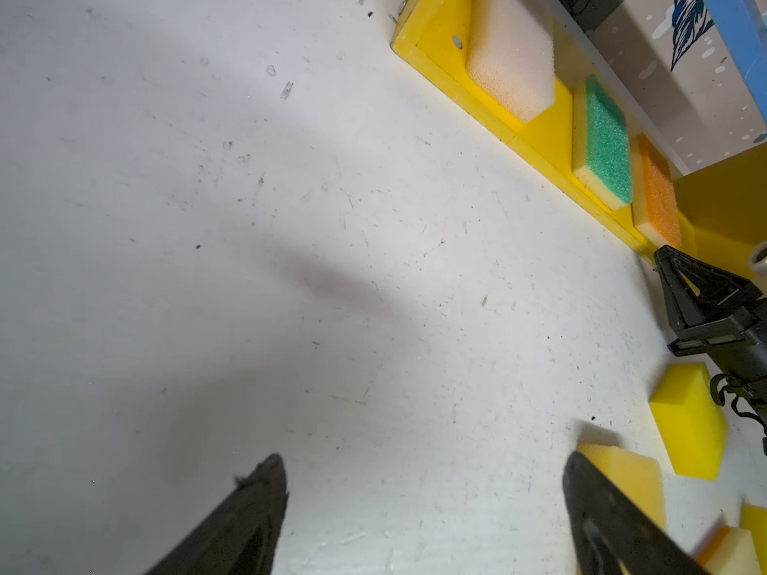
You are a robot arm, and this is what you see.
Question: If you cut the photo vertically between the orange-topped sponge at pixel (x=654, y=209) and the white sponge at pixel (x=510, y=58), would the white sponge at pixel (x=510, y=58) be on the left-hand piece?
(A) yes (B) no
Answer: (A)

Question: Which side border of the image, right or left, has less space between it and the orange-topped sponge at pixel (x=654, y=209)?
(A) left (B) right
Answer: (B)

Question: To set a cup at the far right of the pair in the image, next to which object should it go, the yellow sponge at pixel (x=690, y=417) or the white sponge at pixel (x=510, y=58)?
(A) the white sponge (B) the yellow sponge
Answer: (B)

